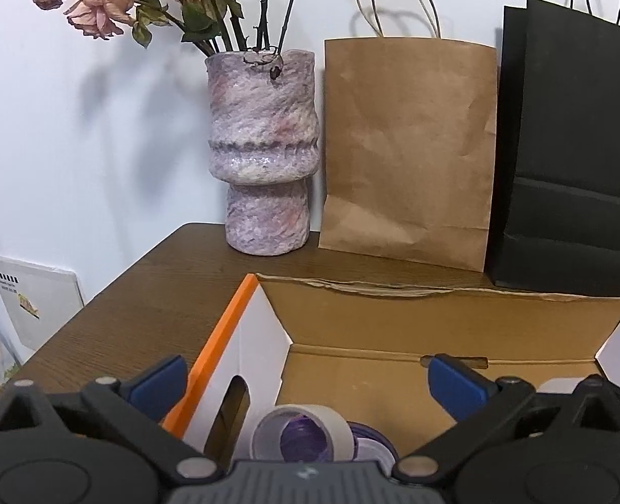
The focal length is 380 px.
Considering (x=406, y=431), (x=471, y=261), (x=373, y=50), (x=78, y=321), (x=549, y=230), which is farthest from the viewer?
(x=471, y=261)

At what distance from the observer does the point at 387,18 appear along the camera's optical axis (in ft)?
1.36

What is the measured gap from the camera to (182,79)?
51.4cm

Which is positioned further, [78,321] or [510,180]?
[510,180]

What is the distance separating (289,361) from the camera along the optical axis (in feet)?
0.97

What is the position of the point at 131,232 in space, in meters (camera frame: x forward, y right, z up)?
(0.658, -0.337, 0.038)

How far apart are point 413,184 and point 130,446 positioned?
41.7cm

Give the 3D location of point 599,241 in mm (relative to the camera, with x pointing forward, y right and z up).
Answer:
(354, 344, 16)

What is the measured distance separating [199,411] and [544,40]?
444 mm

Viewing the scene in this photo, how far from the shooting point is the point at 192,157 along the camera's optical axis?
0.57 metres

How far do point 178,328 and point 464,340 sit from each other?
256mm

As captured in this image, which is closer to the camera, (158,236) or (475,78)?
(475,78)

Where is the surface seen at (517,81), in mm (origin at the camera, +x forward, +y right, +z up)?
(338, 225, 187)

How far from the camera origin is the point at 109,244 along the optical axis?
685 mm

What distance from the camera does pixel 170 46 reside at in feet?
1.63

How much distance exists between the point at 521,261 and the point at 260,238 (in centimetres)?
31.4

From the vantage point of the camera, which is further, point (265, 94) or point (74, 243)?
point (74, 243)

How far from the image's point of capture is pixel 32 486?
0.04 metres

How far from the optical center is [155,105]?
0.54 m

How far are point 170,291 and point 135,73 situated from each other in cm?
38.3

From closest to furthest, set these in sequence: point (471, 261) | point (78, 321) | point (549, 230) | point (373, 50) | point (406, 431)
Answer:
point (406, 431)
point (78, 321)
point (549, 230)
point (373, 50)
point (471, 261)

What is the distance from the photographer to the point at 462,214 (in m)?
0.42

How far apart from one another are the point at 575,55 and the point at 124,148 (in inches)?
26.56
